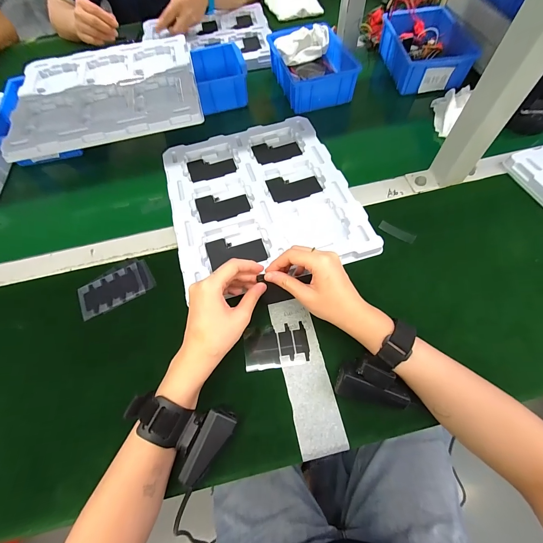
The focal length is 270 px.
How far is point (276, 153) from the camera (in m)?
0.482
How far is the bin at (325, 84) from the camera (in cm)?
55.3
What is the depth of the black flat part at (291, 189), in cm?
44.0
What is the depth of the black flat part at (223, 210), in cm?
43.1
